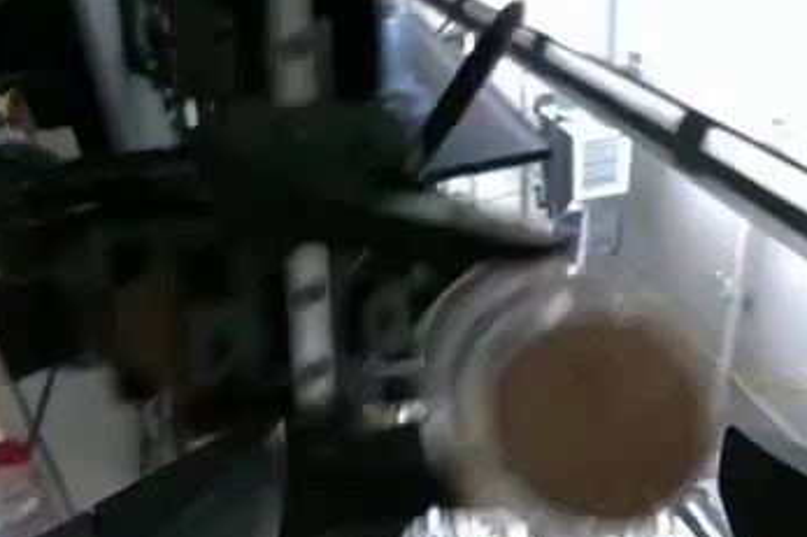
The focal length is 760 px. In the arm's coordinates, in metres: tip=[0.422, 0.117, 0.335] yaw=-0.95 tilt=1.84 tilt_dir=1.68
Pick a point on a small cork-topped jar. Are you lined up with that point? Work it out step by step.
Small cork-topped jar: pixel (568, 421)
Spot straight below the gripper: (510, 451)
Offset right in the image ≈ 0.000 m
Offset up in the image ≈ -0.005 m, after correcting for the viewing angle (in raw pixels, the point is above the landing spot)
Image right, in the arm's axes = (cos(yaw), sin(yaw)) = (cos(-0.95), sin(-0.95)) = (0.582, -0.813)
Image up, in the arm's axes = (-sin(yaw), cos(yaw)) = (0.813, 0.582)
Move = offset right × image right + offset up × image up = 0.000 × (0.582, -0.813) + (-0.005) × (0.813, 0.582) = (-0.004, -0.003) m
Goal = tip + move = (0.422, 0.117) + (-0.004, -0.003) = (0.418, 0.114) m
Length of the move = √((-0.004)² + (-0.003)²) = 0.005 m
Lined up (within 0.02 m)? 0.005 < 0.02, so yes
